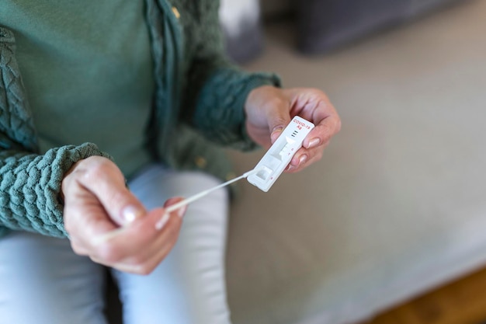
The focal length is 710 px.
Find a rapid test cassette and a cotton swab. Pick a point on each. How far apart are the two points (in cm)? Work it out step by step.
Rapid test cassette: pixel (280, 154), depth ≈ 57.9 cm
Cotton swab: pixel (207, 192), depth ≈ 52.9 cm
Offset across the image ≈ 6.4 cm
Depth offset = 57.9 - 52.9 = 5.0 cm
Straight-line distance = sqrt(offset across the image^2 + depth offset^2) = sqrt(6.4^2 + 5.0^2) = 8.1 cm
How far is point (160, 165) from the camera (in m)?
0.78
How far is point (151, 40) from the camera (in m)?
0.70
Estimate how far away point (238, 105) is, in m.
0.71
